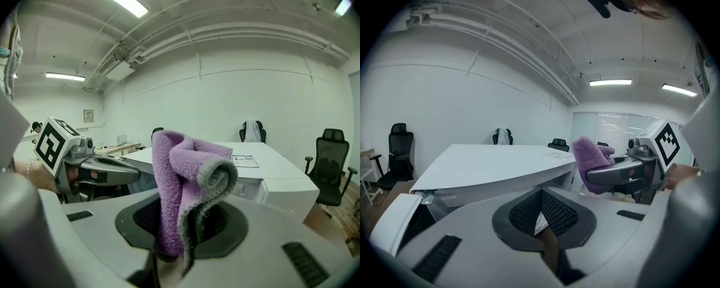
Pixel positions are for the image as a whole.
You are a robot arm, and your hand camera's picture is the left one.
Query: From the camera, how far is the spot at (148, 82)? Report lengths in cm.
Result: Approx. 227 cm
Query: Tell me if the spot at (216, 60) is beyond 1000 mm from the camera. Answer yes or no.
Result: Yes
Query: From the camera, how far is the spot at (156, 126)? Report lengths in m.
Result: Approx. 2.36 m
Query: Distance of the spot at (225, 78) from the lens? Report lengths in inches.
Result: Approx. 59 in
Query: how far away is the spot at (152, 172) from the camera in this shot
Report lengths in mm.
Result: Approx. 215 mm
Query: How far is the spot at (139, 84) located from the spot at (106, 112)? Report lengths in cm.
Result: Approx. 228 cm
